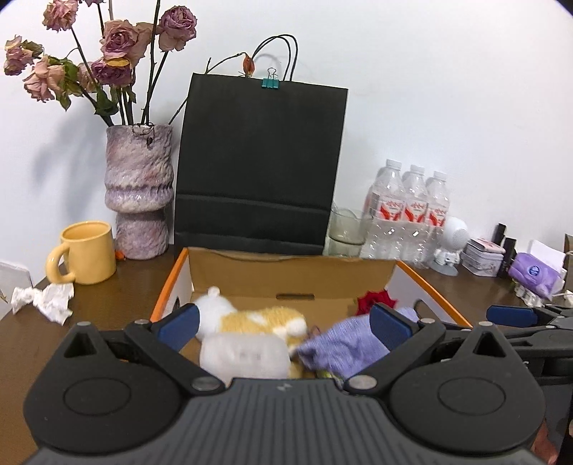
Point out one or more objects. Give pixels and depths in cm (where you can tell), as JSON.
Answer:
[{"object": "yellow mug", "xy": [84, 256], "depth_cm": 32.3}, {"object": "yellow-and-white plush toy", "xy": [251, 318], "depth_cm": 25.2}, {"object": "black paper bag", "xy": [260, 163], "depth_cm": 40.7}, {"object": "whitish translucent packet", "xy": [245, 356], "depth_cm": 17.6}, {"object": "crumpled tissue", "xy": [45, 300]}, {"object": "cardboard box", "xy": [292, 275], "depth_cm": 39.1}]

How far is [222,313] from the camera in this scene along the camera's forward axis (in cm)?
26.2

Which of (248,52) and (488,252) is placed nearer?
(248,52)

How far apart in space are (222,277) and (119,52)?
0.356 metres

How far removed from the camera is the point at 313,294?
16.14 inches

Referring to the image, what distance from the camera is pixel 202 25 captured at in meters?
0.392

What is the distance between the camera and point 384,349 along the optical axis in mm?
231

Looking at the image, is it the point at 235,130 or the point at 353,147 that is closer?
the point at 235,130

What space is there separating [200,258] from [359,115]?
414 mm

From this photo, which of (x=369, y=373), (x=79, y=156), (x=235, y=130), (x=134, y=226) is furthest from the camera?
(x=79, y=156)

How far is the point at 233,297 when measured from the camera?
1.265 feet

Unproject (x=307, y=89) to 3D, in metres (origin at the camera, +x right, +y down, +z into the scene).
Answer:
(0.034, -0.237, 0.372)

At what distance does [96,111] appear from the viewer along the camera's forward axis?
1.032 ft

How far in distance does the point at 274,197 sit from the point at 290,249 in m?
0.091

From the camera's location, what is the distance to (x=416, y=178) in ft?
1.691

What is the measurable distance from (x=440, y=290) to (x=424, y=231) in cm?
13.7

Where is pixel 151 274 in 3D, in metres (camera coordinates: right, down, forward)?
(-0.224, 0.057, 0.407)

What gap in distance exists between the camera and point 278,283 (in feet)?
1.286
